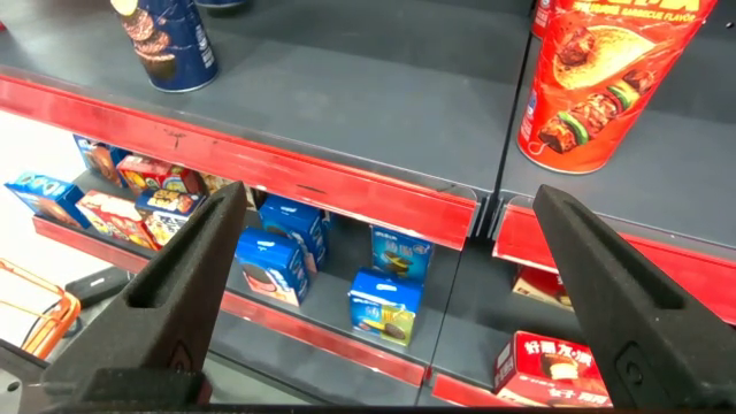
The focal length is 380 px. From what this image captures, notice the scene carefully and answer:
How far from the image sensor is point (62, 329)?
1.066 meters

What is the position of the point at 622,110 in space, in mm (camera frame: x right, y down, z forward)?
(158, -59, 231)

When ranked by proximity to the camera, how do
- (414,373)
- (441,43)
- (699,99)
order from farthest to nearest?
(414,373) → (441,43) → (699,99)

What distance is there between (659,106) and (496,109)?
0.136 m

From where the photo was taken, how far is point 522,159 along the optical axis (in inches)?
11.36

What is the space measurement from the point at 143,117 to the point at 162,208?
28.9 cm

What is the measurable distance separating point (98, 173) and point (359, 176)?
0.764 m

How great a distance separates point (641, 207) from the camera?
10.05 inches

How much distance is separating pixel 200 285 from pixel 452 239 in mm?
225

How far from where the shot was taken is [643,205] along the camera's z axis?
0.257 meters

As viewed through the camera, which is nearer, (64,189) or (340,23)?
(340,23)

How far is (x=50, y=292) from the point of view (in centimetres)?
116.7

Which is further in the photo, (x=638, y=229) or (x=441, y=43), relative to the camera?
(x=441, y=43)

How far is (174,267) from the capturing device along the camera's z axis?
8.7 centimetres

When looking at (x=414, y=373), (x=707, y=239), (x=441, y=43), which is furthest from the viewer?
(x=414, y=373)

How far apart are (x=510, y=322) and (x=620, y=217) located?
40.8 cm

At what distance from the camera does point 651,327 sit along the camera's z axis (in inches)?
2.88

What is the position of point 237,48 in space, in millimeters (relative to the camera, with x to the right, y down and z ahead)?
(-139, -171, 407)

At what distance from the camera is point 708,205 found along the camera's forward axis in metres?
0.254

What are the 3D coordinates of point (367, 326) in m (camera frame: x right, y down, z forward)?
(0.002, 0.183, 0.580)

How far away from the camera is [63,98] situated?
14.17 inches

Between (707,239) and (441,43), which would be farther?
(441,43)

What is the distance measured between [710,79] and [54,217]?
41.57 inches
